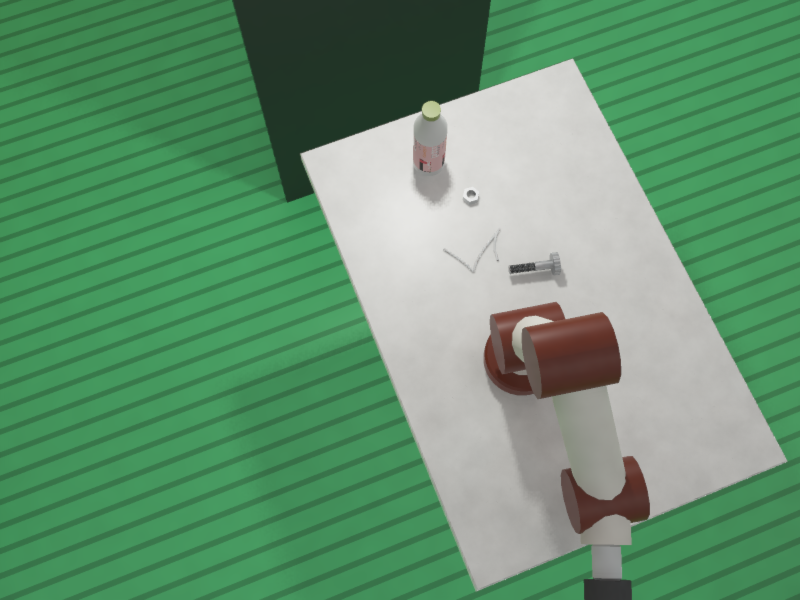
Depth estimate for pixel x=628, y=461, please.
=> 1.37 metres
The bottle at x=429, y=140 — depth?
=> 1.57 metres
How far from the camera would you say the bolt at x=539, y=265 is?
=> 1.60 metres
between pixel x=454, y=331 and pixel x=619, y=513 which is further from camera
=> pixel x=454, y=331
